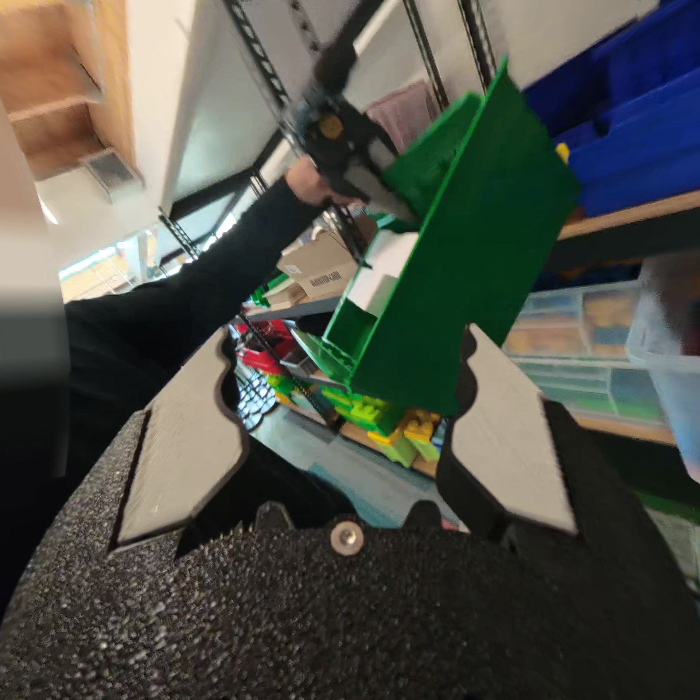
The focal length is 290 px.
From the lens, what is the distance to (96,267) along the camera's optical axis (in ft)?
12.639

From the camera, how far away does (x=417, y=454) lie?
160.9 cm

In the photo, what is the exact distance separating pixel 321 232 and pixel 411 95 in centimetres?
49.3

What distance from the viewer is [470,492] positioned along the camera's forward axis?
0.066 metres

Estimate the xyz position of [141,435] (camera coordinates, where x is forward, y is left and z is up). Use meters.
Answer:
(0.075, 0.053, -0.022)

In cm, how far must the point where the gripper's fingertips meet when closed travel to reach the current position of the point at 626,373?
65.6

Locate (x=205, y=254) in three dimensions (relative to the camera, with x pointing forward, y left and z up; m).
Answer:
(0.440, 0.217, 0.143)

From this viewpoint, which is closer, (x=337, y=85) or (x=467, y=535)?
(x=467, y=535)

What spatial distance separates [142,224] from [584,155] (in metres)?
4.430

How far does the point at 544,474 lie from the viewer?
2.64 inches

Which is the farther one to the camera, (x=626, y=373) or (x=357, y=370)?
(x=626, y=373)

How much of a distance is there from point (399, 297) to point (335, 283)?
74.7 centimetres

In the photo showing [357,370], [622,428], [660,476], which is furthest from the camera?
[660,476]

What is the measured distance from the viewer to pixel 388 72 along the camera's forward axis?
3.266 feet

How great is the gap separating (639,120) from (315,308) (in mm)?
870

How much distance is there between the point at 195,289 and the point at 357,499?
1594 mm

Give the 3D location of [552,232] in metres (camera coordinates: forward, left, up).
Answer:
(0.211, -0.146, 0.085)

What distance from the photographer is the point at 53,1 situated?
67.33 inches

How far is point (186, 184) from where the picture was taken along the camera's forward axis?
1.335 m

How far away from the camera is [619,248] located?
41.5cm

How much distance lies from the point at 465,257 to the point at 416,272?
1.49 inches

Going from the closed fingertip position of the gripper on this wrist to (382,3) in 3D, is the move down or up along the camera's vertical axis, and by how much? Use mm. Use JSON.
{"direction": "up", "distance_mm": 1001}

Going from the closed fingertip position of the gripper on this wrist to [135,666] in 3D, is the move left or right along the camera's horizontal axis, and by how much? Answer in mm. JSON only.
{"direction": "left", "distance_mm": 28}

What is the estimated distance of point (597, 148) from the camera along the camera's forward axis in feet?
1.249

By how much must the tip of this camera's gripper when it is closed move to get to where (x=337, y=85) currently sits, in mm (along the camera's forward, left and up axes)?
(109, 10, 222)

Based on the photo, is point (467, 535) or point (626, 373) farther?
point (626, 373)

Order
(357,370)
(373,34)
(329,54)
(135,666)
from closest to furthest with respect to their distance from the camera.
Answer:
(135,666) < (357,370) < (329,54) < (373,34)
